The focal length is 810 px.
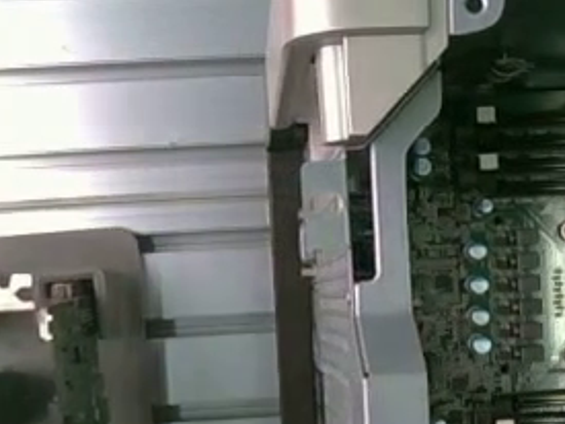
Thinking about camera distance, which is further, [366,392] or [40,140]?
[40,140]

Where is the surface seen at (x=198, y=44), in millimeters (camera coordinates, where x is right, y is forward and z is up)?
(-39, 389, 76)

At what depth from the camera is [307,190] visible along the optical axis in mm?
229

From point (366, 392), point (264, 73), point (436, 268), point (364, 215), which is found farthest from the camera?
point (264, 73)

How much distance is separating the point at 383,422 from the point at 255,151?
20.1 centimetres

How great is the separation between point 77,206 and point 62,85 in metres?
0.056

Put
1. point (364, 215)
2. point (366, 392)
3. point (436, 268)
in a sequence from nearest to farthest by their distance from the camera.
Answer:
point (366, 392) → point (364, 215) → point (436, 268)

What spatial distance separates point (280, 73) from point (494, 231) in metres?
0.153

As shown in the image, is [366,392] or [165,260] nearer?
[366,392]

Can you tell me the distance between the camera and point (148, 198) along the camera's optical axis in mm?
381

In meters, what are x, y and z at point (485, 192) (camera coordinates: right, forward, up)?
(0.089, 0.360, 0.008)

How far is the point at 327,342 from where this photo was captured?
29.8cm

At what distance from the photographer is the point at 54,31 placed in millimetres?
388

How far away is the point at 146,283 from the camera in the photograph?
37.7 centimetres

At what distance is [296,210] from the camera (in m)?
0.363

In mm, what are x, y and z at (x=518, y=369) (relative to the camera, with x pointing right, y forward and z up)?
(106, 359, -71)

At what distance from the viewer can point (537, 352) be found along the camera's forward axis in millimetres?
355

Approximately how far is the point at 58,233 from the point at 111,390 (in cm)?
7.5

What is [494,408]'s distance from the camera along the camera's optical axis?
1.134ft

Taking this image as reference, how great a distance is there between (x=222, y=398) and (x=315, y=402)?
45 millimetres

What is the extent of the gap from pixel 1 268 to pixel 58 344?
0.305ft

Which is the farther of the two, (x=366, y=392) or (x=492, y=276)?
(x=492, y=276)

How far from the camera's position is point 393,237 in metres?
0.228
